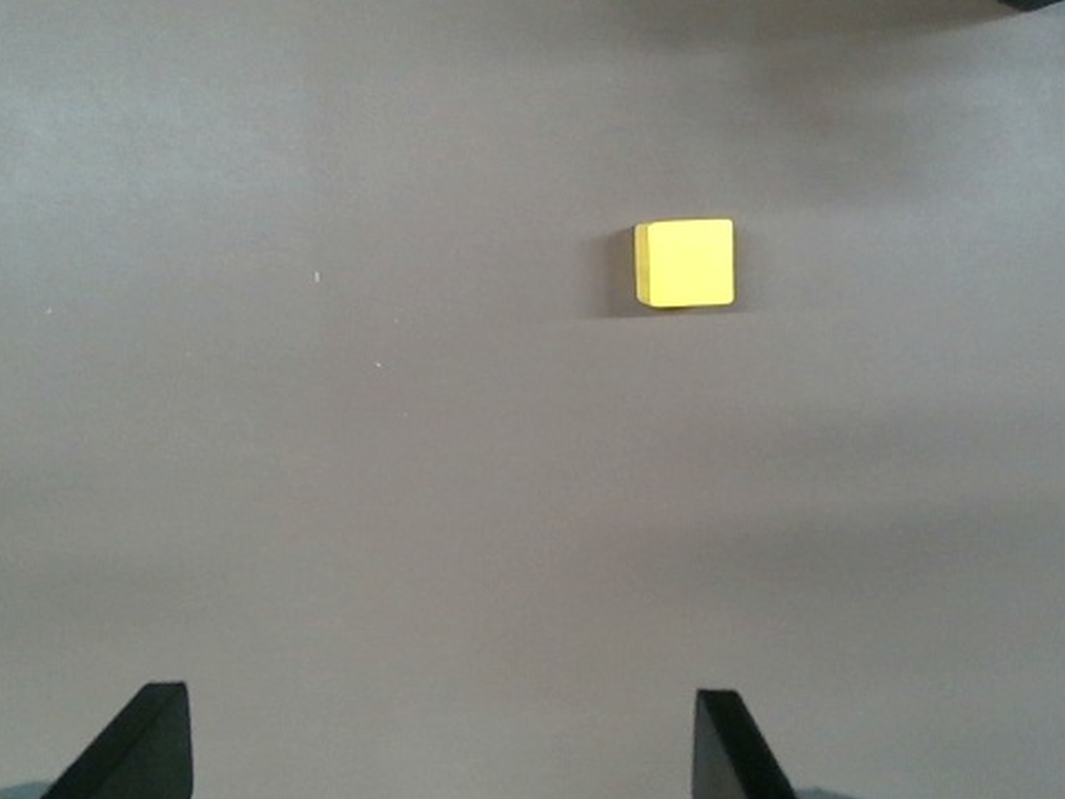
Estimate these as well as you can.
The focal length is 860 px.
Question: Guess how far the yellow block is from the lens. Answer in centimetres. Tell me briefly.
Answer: Maybe 49.9 cm.

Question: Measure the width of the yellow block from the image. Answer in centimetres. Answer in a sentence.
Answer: I'd put it at 5.5 cm.

